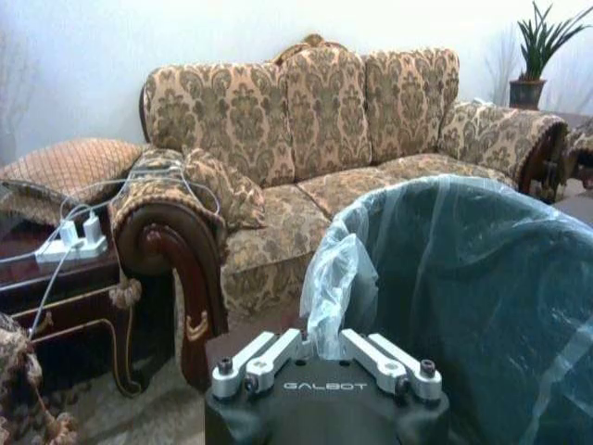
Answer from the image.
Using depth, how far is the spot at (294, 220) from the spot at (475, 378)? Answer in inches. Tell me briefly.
Close to 44in.
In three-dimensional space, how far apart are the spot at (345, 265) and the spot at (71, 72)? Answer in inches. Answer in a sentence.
That's roughly 78in.
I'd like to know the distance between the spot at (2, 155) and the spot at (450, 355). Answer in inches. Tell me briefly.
Around 85in.
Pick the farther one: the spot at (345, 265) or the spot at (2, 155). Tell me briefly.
Looks like the spot at (2, 155).
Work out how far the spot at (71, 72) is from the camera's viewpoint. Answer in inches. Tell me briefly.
63in.
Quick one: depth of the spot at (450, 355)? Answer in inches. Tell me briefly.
12in from the camera.
